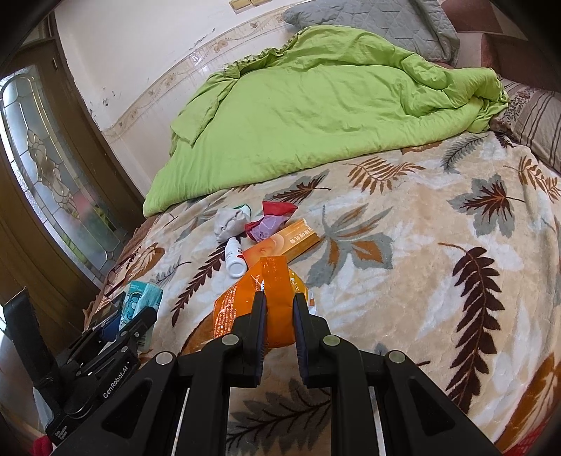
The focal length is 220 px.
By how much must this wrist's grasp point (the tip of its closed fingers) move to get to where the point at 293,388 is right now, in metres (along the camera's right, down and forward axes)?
(0.013, 0.089, 0.024)

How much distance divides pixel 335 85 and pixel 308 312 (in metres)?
0.614

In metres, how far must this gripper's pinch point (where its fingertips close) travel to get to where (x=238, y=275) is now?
0.176

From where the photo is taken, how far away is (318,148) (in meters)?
0.461

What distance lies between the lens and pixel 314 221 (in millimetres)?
324

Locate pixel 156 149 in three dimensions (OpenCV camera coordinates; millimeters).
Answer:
(-652, -501, 957)

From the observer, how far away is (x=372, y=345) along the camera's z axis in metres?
0.155

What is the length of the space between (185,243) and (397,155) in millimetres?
480

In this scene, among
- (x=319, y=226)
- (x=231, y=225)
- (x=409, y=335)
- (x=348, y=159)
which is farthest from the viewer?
(x=348, y=159)

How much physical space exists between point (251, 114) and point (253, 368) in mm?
621

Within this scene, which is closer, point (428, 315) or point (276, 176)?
point (428, 315)

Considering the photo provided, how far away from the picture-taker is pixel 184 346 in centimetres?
23.2

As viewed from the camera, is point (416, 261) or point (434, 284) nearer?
point (434, 284)

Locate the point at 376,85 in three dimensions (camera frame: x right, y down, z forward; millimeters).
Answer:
(272, -430, 428)

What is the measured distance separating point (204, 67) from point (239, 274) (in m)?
0.924

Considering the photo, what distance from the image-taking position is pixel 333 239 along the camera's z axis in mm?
281

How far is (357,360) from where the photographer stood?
64 mm

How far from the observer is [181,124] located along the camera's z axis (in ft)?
2.059

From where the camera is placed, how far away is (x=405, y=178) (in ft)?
0.923

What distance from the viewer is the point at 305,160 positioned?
46.9 cm

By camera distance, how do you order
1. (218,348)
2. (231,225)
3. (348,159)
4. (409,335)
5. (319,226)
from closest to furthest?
(218,348), (409,335), (319,226), (231,225), (348,159)

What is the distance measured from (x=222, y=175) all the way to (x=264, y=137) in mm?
154

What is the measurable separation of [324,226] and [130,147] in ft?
4.048

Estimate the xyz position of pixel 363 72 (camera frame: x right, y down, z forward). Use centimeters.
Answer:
(24.8, -48.3, 43.3)

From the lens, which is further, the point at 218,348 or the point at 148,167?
the point at 148,167

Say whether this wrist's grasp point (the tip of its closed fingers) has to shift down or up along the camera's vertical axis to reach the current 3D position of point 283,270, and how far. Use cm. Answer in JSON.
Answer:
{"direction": "up", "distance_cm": 2.0}

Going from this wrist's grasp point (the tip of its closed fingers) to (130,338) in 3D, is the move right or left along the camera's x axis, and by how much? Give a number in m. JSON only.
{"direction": "left", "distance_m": 0.125}
